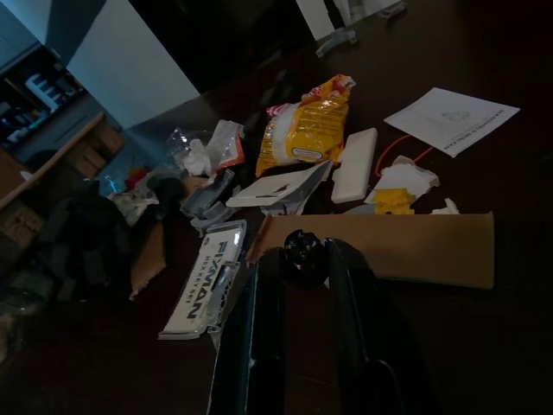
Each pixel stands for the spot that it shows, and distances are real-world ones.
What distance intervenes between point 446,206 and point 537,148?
0.218 feet

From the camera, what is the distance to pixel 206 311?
0.276m

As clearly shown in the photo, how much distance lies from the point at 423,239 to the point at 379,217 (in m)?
0.037

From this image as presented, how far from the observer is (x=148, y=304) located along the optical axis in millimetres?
333

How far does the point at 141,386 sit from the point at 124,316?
0.102m

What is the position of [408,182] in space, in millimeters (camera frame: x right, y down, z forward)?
(96, -15, 257)

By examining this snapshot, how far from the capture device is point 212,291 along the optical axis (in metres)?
0.293

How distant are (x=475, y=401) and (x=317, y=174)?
206 mm

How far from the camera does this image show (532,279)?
0.162 m

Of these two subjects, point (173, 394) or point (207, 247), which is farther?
point (207, 247)

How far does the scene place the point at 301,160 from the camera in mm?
343

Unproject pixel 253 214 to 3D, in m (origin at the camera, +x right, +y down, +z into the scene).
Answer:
(-0.023, 0.012, 0.346)

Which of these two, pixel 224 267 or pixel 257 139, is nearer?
pixel 224 267

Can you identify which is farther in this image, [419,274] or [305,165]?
[305,165]

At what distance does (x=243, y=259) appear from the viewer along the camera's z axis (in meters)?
0.303

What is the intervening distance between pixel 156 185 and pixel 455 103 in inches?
14.32

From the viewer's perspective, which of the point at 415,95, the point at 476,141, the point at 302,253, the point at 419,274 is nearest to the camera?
the point at 302,253

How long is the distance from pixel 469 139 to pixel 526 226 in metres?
0.098

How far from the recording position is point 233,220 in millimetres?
366

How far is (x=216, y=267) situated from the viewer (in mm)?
316

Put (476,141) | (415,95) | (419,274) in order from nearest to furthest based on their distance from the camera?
1. (419,274)
2. (476,141)
3. (415,95)

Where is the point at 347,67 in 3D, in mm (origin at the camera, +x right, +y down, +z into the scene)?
(99, -191, 492)

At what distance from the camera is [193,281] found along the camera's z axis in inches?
12.64
